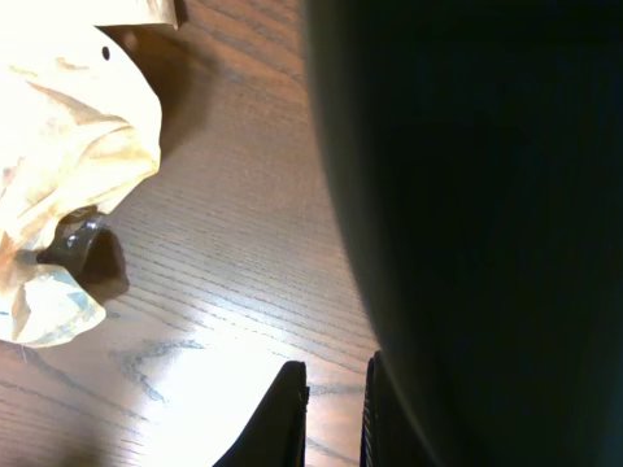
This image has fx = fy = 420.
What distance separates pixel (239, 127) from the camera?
Around 28.7 cm.
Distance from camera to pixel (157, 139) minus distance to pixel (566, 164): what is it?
Around -7.7 cm.
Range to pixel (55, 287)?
Around 24.8 cm.
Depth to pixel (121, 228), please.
Around 29.2 cm.
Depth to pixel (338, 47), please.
Around 28.1 cm.
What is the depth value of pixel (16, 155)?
Around 24.5 cm.
